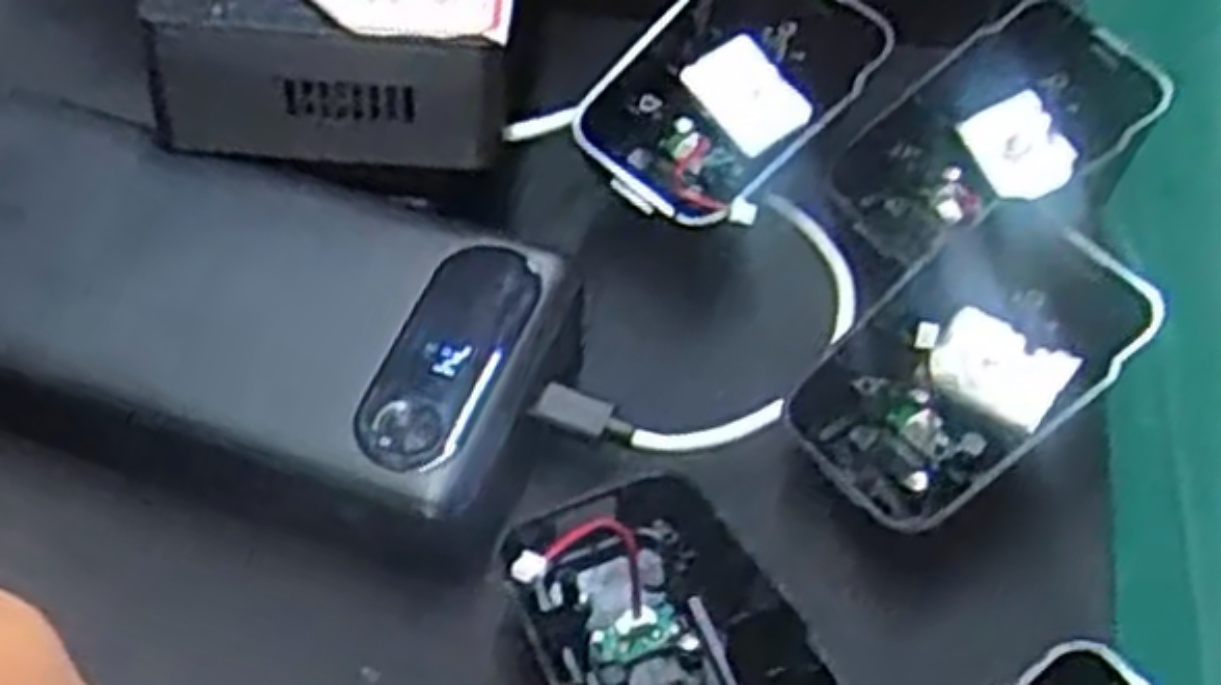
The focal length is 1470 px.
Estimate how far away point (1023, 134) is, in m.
0.32
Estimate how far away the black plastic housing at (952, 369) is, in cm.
29.6
